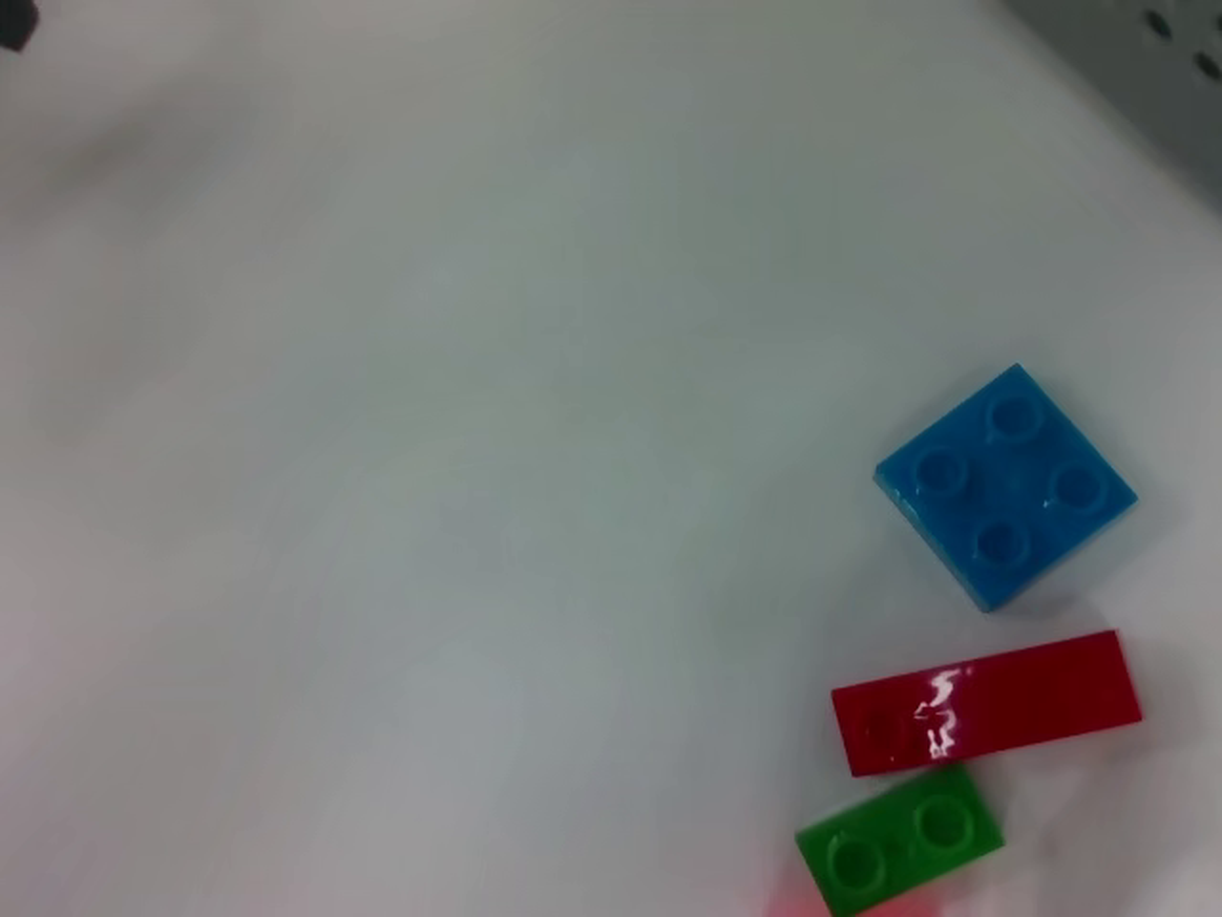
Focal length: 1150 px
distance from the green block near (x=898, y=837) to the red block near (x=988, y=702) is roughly 3 cm
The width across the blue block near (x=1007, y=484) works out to 3 cm.
